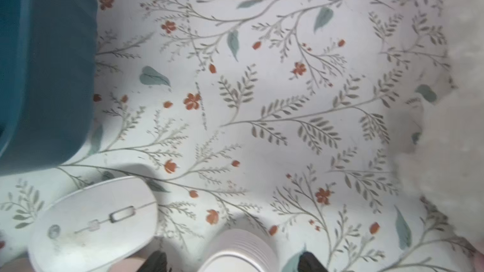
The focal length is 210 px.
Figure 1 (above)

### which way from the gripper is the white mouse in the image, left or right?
Left

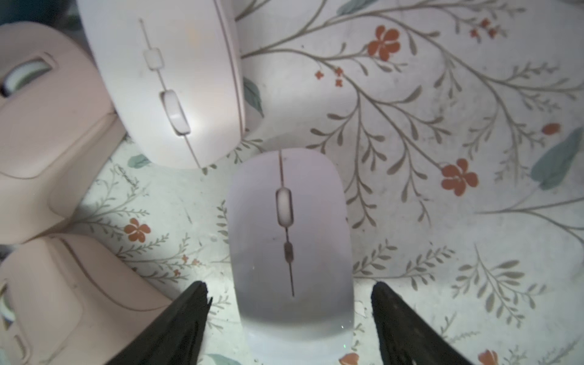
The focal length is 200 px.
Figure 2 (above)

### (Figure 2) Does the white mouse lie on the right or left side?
Left

